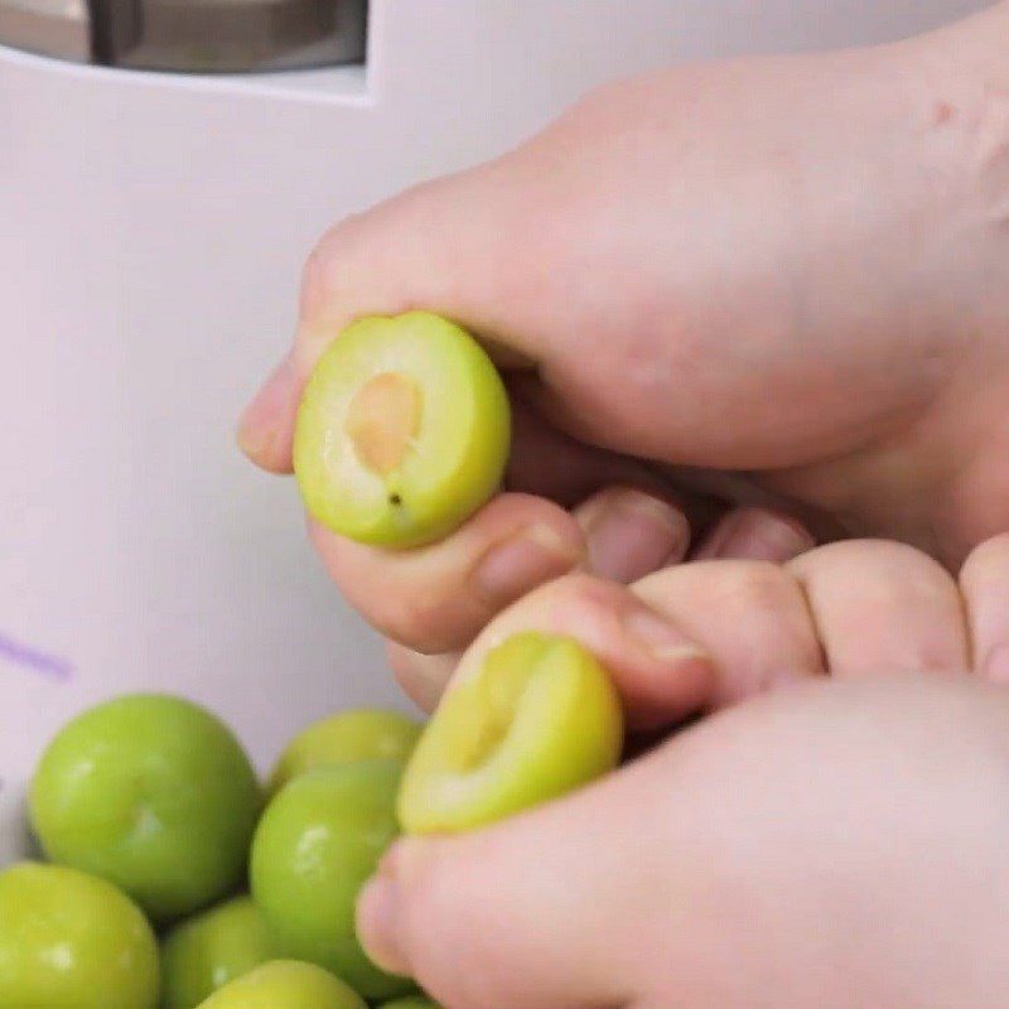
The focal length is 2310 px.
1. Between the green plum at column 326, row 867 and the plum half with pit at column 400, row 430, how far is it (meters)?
0.072 meters
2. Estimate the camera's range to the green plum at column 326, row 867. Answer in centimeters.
32.8 centimeters
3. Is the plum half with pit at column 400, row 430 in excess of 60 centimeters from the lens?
No
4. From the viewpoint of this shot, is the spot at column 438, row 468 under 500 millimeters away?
Yes
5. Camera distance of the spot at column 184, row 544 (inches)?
15.6 inches
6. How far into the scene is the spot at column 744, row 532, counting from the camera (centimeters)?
34.1 centimeters
